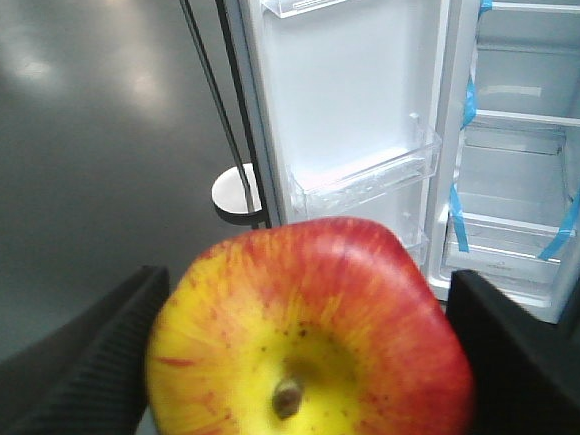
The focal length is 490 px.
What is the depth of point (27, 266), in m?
1.775
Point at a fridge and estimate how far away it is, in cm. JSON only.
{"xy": [440, 98], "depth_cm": 90.3}
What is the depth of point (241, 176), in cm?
186.6
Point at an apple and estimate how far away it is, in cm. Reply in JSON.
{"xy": [303, 328], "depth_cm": 9.4}
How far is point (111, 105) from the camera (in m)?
2.521
